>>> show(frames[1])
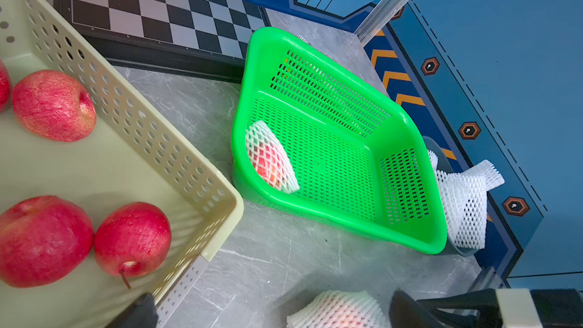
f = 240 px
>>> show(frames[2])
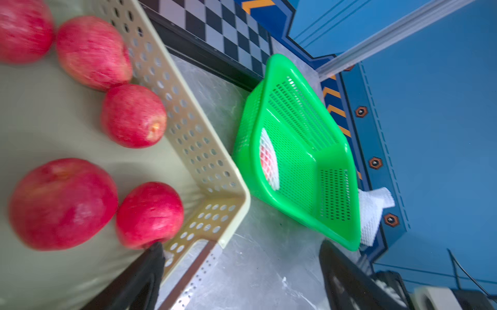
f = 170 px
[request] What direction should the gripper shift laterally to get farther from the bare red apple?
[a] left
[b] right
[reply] b
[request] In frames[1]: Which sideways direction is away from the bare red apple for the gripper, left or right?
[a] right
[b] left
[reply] a
